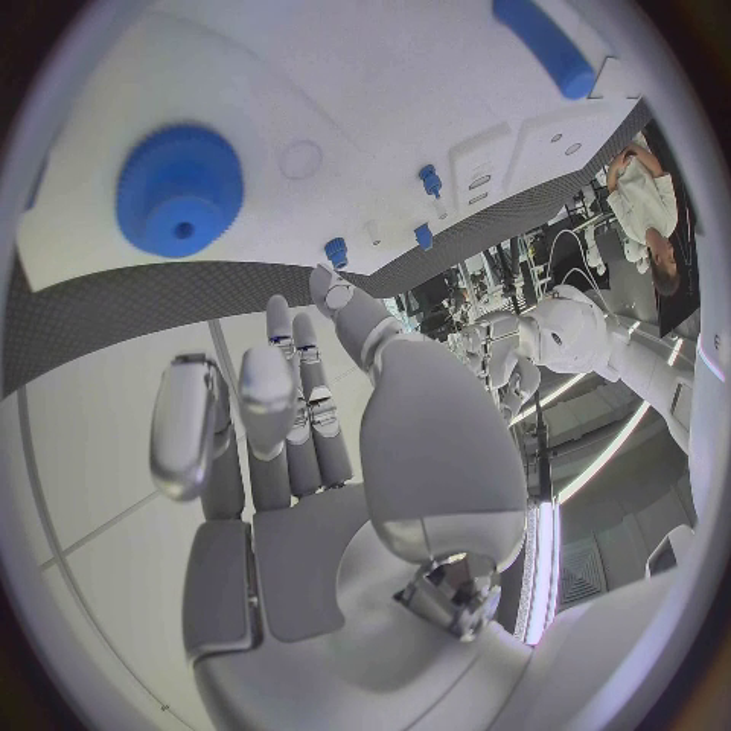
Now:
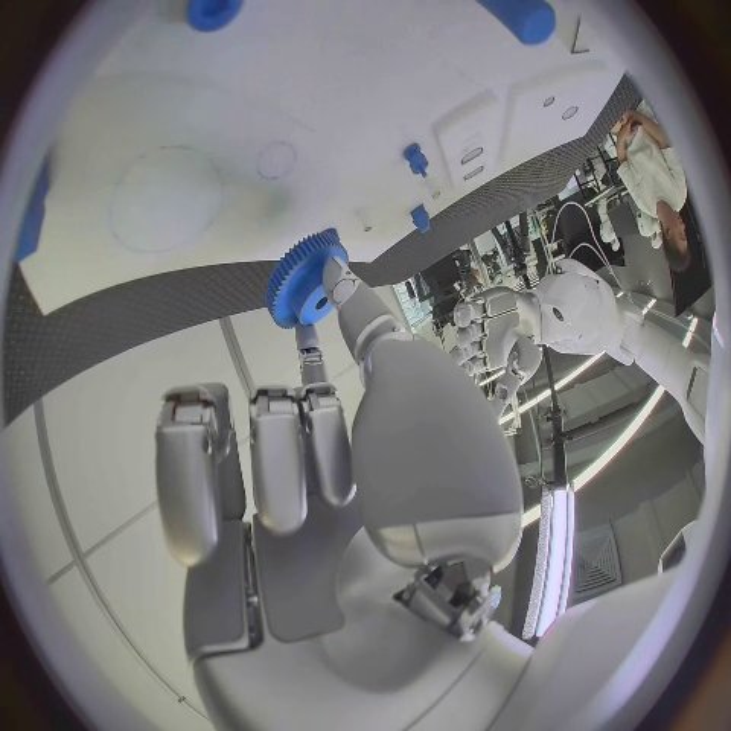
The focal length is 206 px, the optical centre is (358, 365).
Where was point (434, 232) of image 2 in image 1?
[434, 250]
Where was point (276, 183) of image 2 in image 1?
[296, 184]
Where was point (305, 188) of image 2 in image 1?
[323, 194]
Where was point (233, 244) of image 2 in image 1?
[242, 242]
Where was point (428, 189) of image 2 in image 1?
[436, 210]
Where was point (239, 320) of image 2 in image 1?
[230, 324]
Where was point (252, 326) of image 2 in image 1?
[240, 329]
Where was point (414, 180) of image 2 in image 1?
[425, 200]
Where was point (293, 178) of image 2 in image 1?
[313, 182]
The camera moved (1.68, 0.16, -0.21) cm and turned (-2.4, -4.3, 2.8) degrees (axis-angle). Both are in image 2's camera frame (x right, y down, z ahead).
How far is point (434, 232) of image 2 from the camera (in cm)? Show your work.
In image 1: (434, 250)
Lens distortion: too large to triangulate
Depth ≈ 32.9 cm
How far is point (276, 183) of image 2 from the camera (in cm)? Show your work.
In image 1: (296, 184)
Lens distortion: too large to triangulate
Depth ≈ 9.9 cm
